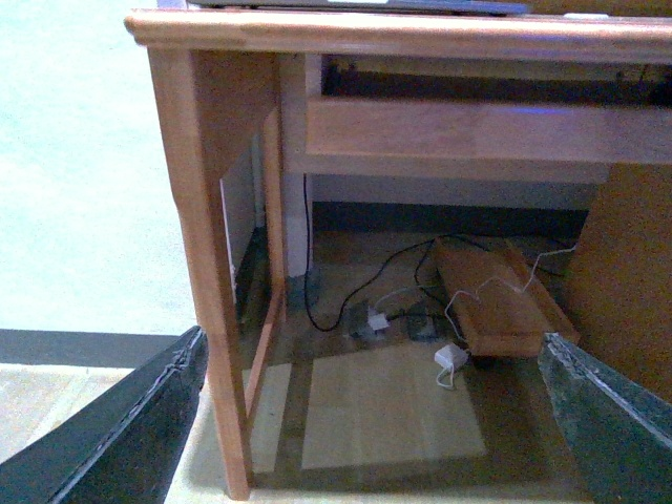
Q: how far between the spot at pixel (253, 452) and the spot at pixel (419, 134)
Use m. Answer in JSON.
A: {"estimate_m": 0.735}
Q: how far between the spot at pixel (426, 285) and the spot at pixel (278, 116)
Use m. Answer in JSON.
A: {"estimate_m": 0.728}
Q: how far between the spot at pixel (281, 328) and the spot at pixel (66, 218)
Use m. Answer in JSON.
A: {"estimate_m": 0.582}
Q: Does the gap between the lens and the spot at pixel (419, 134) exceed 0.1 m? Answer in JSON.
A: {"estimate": true}
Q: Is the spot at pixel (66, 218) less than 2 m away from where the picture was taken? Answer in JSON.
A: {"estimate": true}
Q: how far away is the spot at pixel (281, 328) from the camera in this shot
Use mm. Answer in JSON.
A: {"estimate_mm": 1144}
